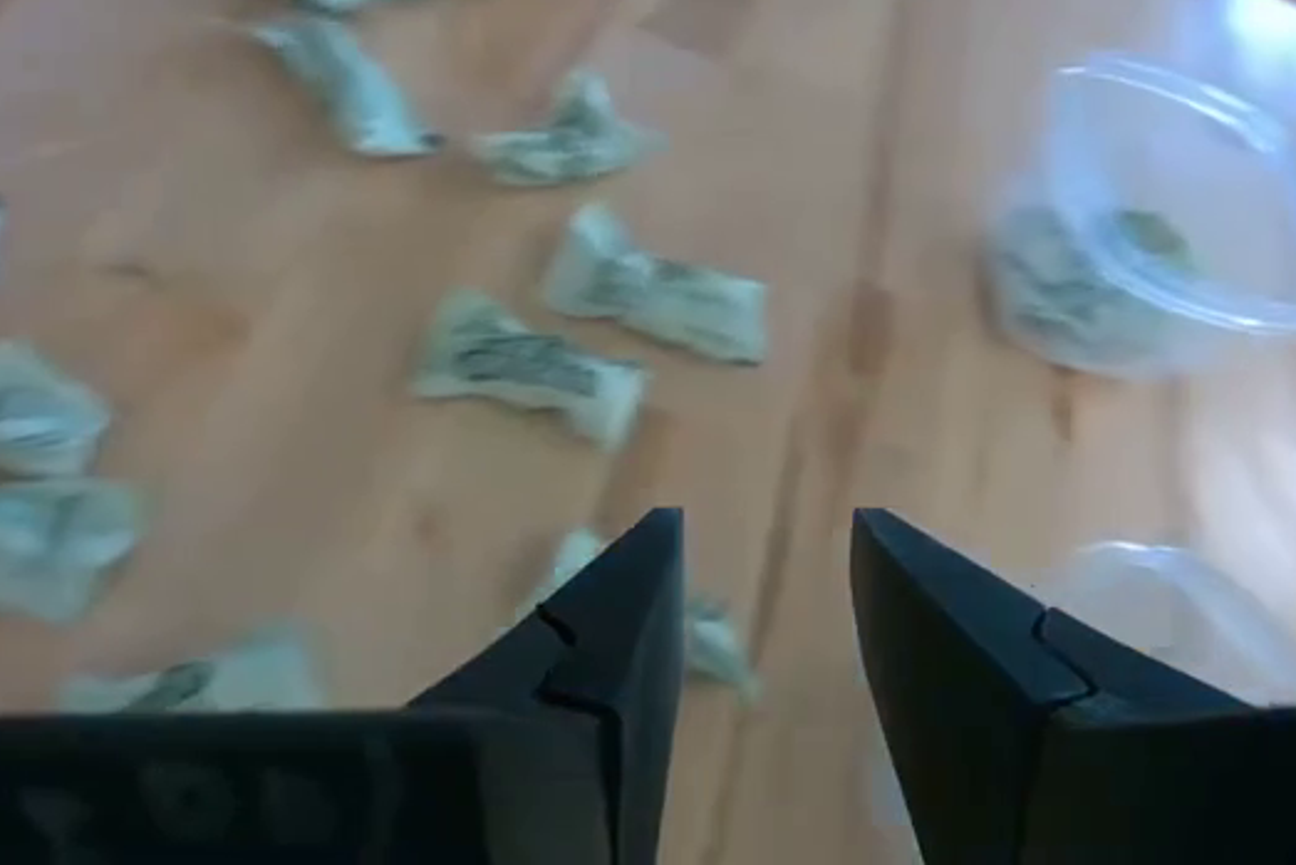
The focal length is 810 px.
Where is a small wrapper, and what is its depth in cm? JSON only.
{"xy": [23, 541], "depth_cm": 14.5}
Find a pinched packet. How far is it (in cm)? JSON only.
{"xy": [506, 365], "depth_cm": 18.7}
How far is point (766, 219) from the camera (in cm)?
24.2
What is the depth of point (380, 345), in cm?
19.0
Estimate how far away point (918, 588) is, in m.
0.08
